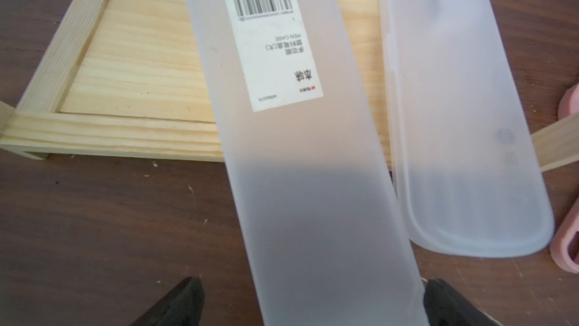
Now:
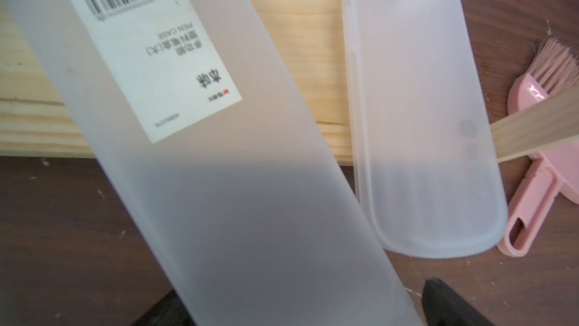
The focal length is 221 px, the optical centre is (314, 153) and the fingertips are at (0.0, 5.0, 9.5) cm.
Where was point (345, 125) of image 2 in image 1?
[384, 135]
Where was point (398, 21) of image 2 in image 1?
[434, 42]
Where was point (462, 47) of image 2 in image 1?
[498, 63]
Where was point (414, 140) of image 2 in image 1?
[450, 147]
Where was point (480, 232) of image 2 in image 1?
[521, 236]
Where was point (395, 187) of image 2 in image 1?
[433, 189]
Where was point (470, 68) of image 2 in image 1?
[507, 82]
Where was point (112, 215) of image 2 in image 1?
[198, 206]
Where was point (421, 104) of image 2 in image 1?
[457, 114]
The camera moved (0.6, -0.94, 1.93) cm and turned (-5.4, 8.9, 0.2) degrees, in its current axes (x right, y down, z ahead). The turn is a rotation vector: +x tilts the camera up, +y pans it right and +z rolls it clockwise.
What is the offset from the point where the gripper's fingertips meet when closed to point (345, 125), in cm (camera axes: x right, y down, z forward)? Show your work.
In image 1: (384, 135)
Lens distortion: small
Corrected for the turn = (384, 135) rotated by (5.4, -8.9, -0.2) degrees = (348, 115)
Parallax in y = 115 − 125 = -10 px
Pixels from centre = 115 − 153 = -38 px
Depth = (focal length × move down − pixels from centre × move ahead) ÷ parallax = (221 × (-0.94) − (-38) × 1.93) ÷ (-10) = (-207.74 − (-73.34)) ÷ (-10) = -134.4 ÷ (-10) = 13.4 cm
Right of the camera = (x − centre x) × depth ÷ focal length = (345 − 314) × 13.4 ÷ 221 = 1.9 cm
Down from the camera = (y − centre y) × depth ÷ focal length = (125 − 153) × 13.4 ÷ 221 = -1.7 cm
Offset = (right, down, depth) − fingertips = (1.9, -1.7, 13.4) − (0.0, 5.0, 9.5) = (1.9, -6.7, 3.9) cm
If I closed now, would that point be between the fingertips? no
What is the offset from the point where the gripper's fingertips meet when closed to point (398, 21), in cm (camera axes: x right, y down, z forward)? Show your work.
In image 1: (434, 42)
Lens distortion: small
Corrected for the turn = (434, 42) rotated by (5.4, -8.9, -0.2) degrees = (397, 23)
Parallax in y = 23 − 21 = 2 px, too small to triangulate
Depth ≈ 13.0 cm
Right of the camera ≈ 5.0 cm
Down from the camera ≈ -7.3 cm
Offset = (right, down, depth) − fingertips = (5.0, -7.3, 13.0) − (0.0, 5.0, 9.5) = (5.0, -12.3, 3.5) cm
If I closed now, would that point be between the fingertips? no
